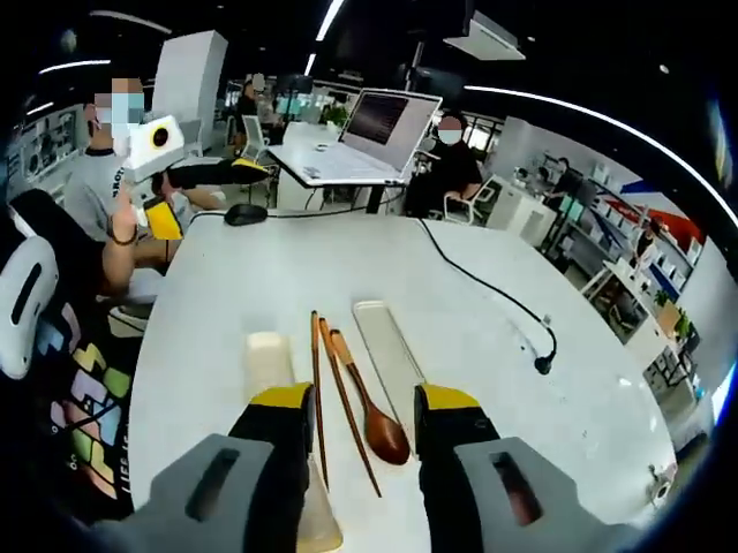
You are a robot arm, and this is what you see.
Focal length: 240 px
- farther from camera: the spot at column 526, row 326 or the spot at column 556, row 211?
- The spot at column 556, row 211.
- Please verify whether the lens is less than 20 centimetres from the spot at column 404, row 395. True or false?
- False.
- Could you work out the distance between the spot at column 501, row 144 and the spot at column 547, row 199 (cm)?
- 212.2 centimetres.
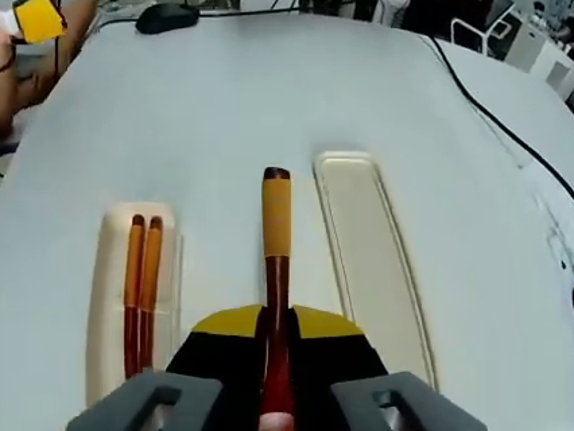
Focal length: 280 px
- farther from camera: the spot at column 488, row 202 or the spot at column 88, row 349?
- The spot at column 488, row 202.
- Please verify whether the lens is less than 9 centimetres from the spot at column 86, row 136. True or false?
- False.
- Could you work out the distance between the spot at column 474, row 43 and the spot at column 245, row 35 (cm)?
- 189.6 centimetres.
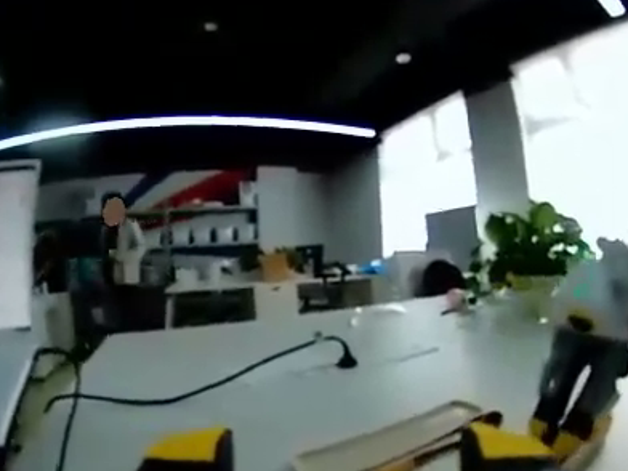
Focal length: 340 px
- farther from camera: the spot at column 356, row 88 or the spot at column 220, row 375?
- The spot at column 356, row 88.
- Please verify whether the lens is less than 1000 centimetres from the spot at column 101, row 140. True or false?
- True.
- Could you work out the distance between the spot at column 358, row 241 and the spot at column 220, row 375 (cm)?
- 461.0 centimetres.
